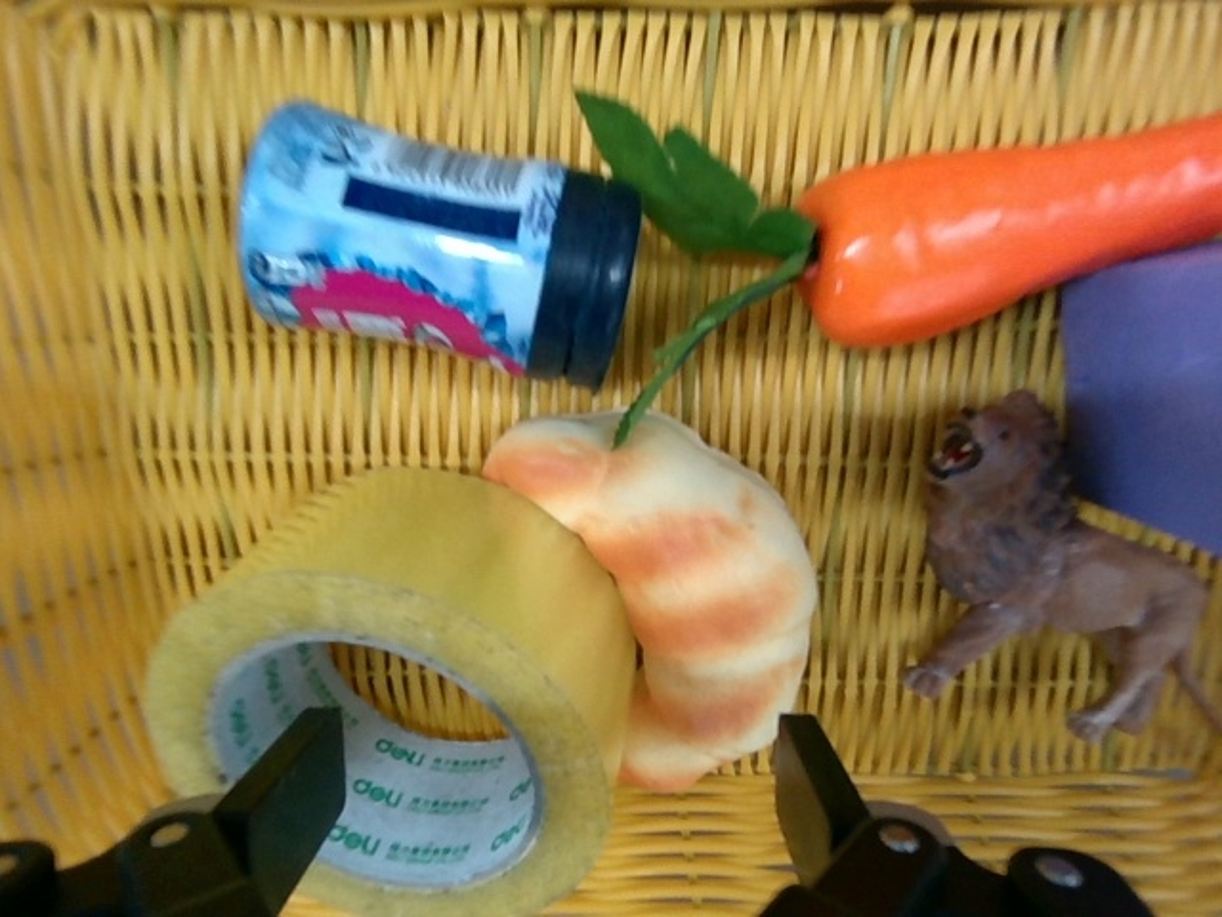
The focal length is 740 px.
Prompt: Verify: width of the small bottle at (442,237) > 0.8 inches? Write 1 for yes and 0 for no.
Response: 1

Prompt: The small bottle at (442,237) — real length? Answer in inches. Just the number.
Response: 3.1

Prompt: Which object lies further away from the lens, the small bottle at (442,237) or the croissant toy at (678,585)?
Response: croissant toy

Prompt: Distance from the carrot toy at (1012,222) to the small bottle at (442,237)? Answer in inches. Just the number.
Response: 4.9

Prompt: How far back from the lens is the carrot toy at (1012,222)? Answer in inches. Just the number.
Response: 6.4

